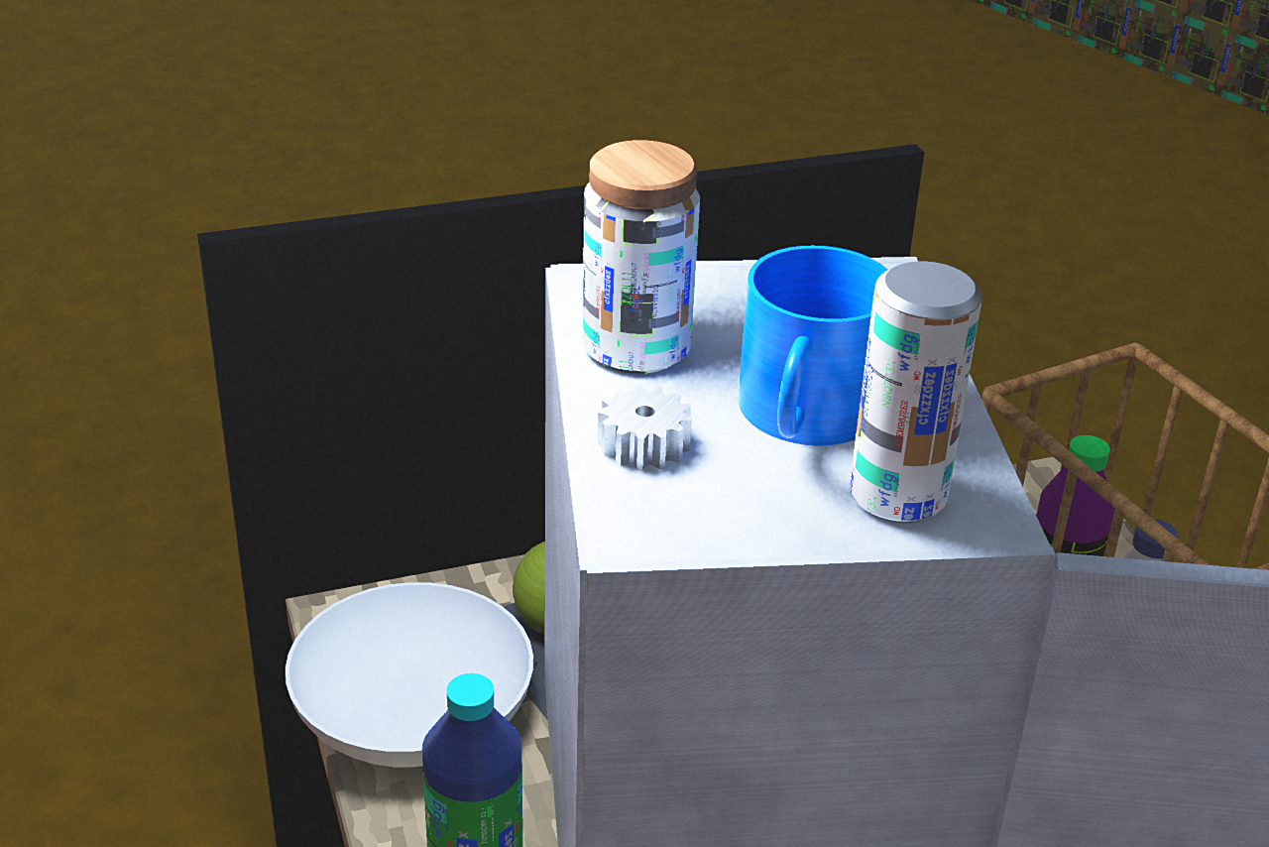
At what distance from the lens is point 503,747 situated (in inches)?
43.51

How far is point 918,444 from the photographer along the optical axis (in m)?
0.883

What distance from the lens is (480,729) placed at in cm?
109.5

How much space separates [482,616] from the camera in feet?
4.420

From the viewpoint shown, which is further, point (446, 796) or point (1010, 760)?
point (446, 796)

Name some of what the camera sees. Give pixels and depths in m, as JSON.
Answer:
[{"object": "bottle", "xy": [473, 771], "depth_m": 1.096}, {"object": "gear", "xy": [644, 427], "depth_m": 0.945}]

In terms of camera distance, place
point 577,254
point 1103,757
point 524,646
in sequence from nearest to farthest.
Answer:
point 1103,757 → point 524,646 → point 577,254

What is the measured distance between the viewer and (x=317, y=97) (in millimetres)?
4320

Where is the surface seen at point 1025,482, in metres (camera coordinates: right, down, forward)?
(0.358, 0.054, 1.577)

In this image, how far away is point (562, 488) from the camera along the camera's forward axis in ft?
3.324

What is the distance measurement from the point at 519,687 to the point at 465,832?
185 millimetres

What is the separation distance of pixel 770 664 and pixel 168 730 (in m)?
1.789

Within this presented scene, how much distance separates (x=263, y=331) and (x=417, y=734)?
1.796 feet

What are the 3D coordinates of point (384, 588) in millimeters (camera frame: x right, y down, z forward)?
(-196, 129, 1349)

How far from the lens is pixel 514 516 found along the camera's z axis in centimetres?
191.3

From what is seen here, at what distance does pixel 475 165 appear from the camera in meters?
4.041

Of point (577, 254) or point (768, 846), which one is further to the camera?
point (577, 254)

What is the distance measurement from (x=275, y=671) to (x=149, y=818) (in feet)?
1.924
